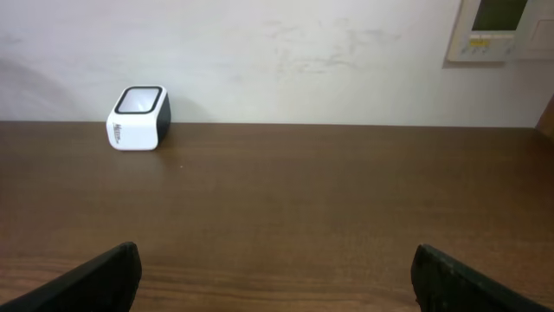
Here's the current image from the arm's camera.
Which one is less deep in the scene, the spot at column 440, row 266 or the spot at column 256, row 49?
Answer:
The spot at column 440, row 266.
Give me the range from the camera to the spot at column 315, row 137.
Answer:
57.3cm.
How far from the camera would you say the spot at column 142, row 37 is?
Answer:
55.4cm.
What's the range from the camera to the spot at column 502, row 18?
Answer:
50.8cm.
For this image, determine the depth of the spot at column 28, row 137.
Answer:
57.1cm.
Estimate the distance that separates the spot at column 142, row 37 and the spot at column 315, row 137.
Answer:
39.8cm.
